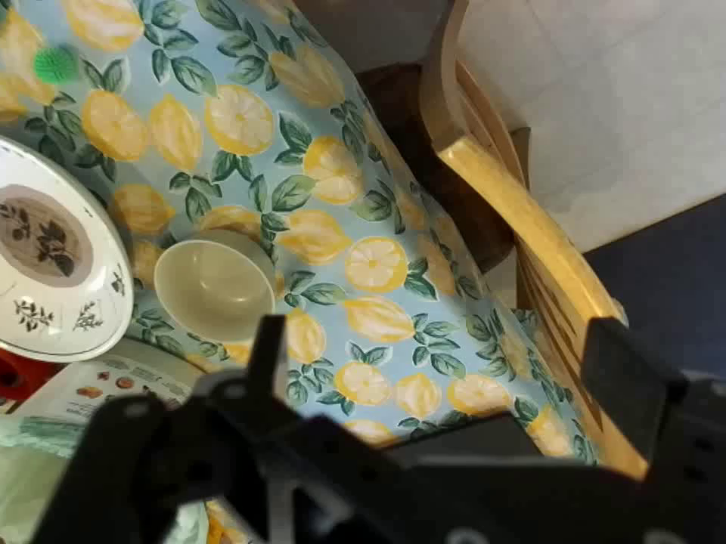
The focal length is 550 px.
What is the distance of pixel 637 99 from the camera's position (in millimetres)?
1231

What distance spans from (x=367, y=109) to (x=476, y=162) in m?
0.37

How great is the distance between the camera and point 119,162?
0.64 m

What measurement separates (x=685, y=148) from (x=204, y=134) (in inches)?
44.05

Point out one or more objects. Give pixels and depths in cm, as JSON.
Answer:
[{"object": "pale-blue cloth", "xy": [370, 265], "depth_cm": 65.6}, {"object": "small round cream bowl", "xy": [215, 287], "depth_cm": 69.7}, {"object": "wide white bowl", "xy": [4, 242], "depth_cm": 73.7}]

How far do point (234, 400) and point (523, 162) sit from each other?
1.15m

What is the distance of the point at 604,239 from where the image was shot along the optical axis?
56.87 inches

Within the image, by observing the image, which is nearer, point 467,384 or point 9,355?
point 467,384

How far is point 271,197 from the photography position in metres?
0.63

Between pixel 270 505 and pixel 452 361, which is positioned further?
pixel 452 361

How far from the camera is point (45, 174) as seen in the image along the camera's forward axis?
2.081ft

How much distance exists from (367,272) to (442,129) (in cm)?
25.4

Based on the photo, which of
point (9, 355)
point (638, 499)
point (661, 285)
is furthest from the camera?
point (661, 285)

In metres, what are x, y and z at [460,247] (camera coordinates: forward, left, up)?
(0.805, -0.140, 0.035)

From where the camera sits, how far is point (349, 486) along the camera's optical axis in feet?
0.27

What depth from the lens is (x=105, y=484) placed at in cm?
8.6

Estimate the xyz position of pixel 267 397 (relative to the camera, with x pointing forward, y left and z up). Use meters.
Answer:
(0.114, 0.020, -0.026)

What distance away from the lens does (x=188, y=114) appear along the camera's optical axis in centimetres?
59.1
